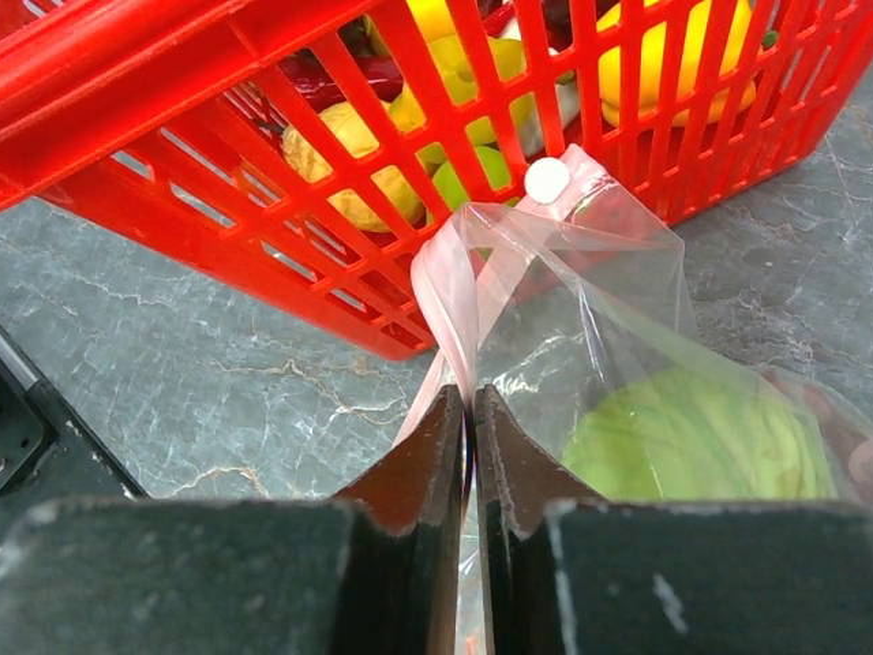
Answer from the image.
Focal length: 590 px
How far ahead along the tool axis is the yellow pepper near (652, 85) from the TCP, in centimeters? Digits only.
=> 11.3
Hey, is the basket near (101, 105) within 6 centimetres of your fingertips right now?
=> no
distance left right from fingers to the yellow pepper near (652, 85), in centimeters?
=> right 6.3
